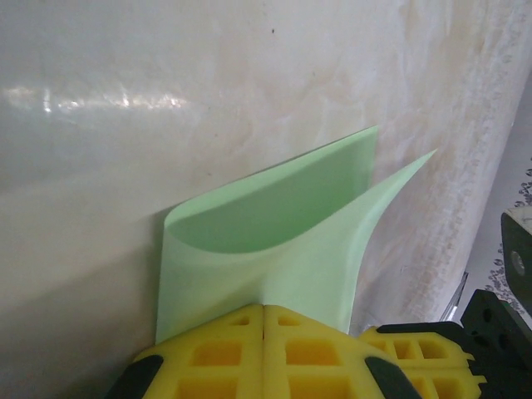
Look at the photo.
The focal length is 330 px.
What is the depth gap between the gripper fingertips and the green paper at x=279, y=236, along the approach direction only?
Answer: 0.8 centimetres forward.
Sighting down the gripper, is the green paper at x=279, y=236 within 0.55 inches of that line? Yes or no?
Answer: no
